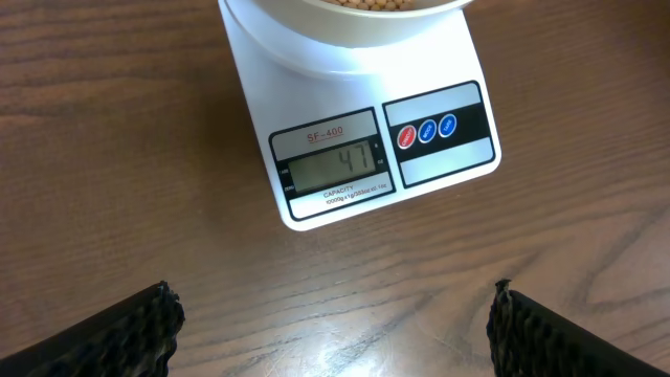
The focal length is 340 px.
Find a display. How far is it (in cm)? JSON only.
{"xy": [345, 162], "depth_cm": 20.9}
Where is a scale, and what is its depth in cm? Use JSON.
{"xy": [373, 115], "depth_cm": 21.0}
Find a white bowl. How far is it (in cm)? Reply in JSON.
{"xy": [342, 26], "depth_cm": 14.1}
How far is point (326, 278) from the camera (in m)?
0.219
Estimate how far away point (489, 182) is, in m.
0.238
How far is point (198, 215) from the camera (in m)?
0.213
